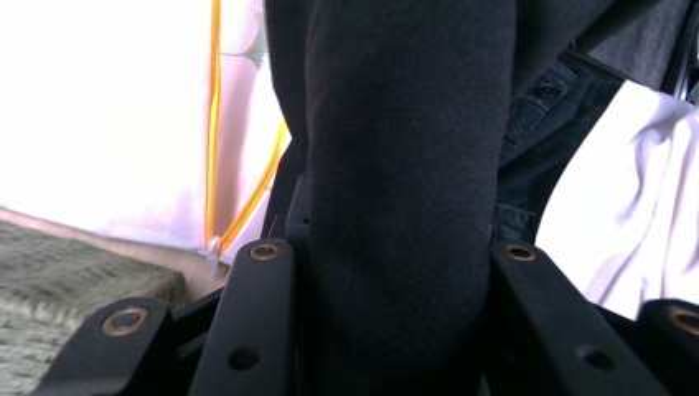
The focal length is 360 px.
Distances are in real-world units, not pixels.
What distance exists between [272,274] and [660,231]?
0.36 meters

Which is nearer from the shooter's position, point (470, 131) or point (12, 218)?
point (470, 131)

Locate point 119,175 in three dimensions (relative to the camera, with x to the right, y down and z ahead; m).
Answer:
(-0.148, -0.015, 0.228)

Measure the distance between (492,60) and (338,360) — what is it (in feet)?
0.21

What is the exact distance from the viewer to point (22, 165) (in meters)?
0.22

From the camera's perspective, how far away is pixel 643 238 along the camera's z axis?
300 millimetres

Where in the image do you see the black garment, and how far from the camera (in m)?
[404, 165], 0.065 m

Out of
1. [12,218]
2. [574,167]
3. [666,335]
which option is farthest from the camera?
[574,167]

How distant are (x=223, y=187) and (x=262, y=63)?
0.09m

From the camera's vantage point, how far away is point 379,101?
2.52 inches

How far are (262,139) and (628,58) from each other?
1.16m

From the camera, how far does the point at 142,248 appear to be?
0.760 ft

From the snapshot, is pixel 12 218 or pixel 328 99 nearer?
pixel 328 99

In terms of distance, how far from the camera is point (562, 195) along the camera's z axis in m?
0.30

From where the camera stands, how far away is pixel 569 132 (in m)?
0.31

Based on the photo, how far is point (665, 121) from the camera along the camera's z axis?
1.030 ft

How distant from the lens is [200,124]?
0.779ft

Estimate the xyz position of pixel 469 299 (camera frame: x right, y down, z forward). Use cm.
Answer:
(2.3, 1.9, 6.8)
